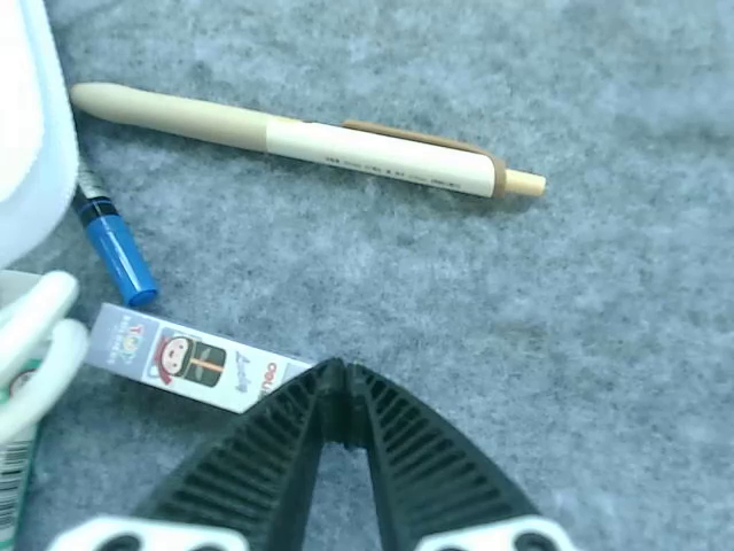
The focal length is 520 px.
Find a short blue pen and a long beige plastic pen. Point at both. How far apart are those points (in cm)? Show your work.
Short blue pen: pixel (115, 247), depth: about 14.2 cm
Long beige plastic pen: pixel (310, 144), depth: about 14.4 cm
Difference across the image: about 6.0 cm
Depth difference = 14.4 - 14.2 = 0.2 cm
Distance = sqrt(difference across the image^2 + depth difference^2) = sqrt(6.0^2 + 0.2^2) = 6.0 cm
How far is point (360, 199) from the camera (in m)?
0.149
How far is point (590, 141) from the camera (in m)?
0.148
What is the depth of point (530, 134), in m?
0.149
